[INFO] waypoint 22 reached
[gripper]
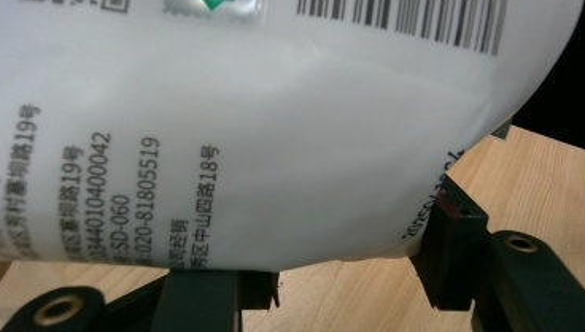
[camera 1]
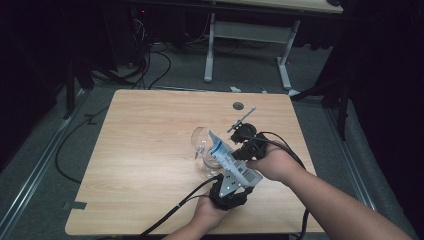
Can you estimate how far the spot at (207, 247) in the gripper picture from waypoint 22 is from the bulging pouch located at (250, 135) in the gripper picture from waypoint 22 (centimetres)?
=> 2.2 cm
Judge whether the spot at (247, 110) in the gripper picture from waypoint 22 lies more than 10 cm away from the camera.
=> Nope
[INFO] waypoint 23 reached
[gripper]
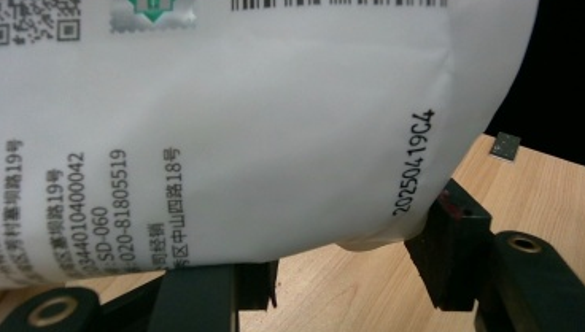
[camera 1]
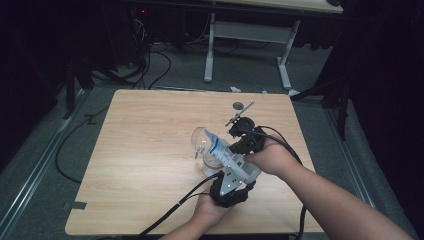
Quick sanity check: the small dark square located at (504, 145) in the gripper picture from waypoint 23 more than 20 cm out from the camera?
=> Yep
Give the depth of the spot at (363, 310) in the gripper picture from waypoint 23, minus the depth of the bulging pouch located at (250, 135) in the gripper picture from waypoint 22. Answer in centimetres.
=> 12.8 cm
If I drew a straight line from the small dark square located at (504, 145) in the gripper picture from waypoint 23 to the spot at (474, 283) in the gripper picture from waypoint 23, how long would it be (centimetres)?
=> 29.2 cm
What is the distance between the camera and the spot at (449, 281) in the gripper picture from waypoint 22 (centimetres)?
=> 7.3 cm
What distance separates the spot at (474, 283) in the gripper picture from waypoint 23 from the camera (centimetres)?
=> 7.3 cm
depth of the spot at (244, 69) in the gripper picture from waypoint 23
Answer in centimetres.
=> 5.4 cm
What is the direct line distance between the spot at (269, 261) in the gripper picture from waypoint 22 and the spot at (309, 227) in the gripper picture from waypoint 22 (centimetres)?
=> 1.0 cm
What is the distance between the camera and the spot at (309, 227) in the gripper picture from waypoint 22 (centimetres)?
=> 6.4 cm
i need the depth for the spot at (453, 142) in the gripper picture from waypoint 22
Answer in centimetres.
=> 6.2 cm
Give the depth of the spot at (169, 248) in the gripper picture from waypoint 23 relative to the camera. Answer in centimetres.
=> 6.2 cm
